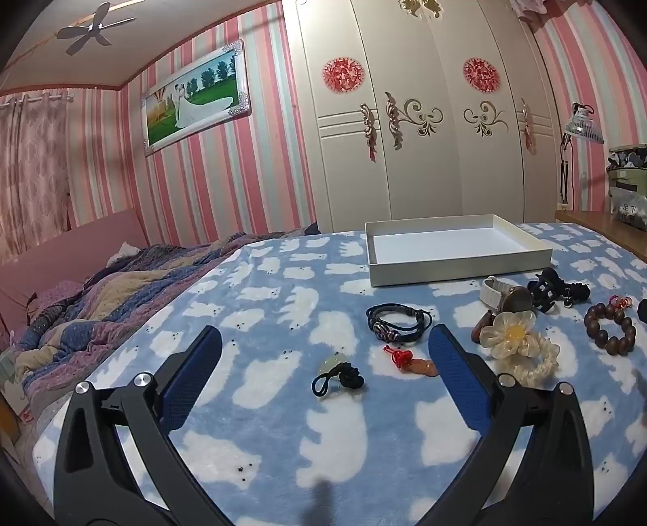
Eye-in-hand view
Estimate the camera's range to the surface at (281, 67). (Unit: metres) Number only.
1.548
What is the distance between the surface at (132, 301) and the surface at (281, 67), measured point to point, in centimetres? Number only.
191.4
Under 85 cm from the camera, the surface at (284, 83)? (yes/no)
no
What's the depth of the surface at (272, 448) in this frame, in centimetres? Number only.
14.0
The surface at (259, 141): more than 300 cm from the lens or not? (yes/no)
no
